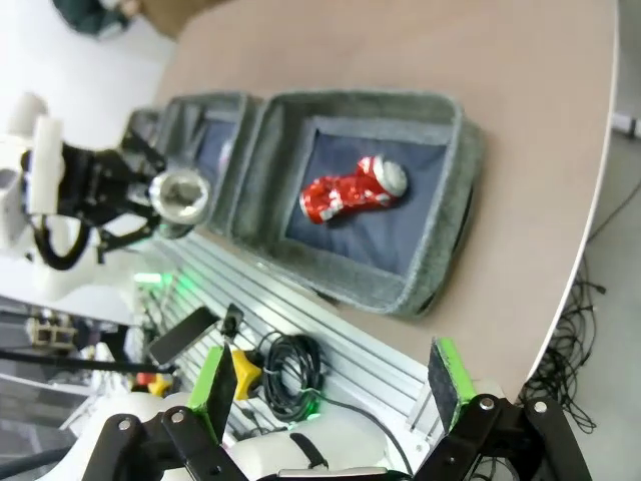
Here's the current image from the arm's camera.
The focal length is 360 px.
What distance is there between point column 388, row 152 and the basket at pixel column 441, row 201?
5.9 inches.
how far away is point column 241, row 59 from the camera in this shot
28.4 inches.
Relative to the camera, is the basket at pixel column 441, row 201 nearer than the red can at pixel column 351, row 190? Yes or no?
Yes.
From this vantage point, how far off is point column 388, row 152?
17.1 inches.
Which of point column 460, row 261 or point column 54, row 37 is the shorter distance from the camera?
Point column 460, row 261.
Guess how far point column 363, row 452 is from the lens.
18.2 inches.
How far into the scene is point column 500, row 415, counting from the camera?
3.5 inches.
